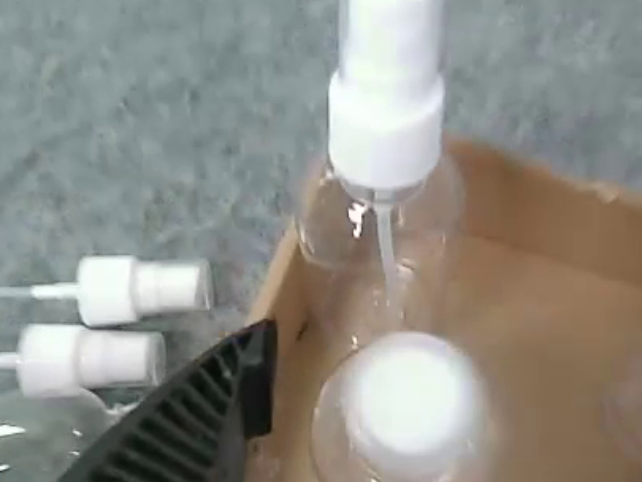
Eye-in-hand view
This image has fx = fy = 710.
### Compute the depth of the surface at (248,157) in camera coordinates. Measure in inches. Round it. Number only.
13

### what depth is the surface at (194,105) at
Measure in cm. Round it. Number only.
34

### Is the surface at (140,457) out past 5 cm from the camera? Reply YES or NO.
YES

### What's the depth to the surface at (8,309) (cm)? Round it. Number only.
30

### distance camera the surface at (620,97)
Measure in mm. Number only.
339

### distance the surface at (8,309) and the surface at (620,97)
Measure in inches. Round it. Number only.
11

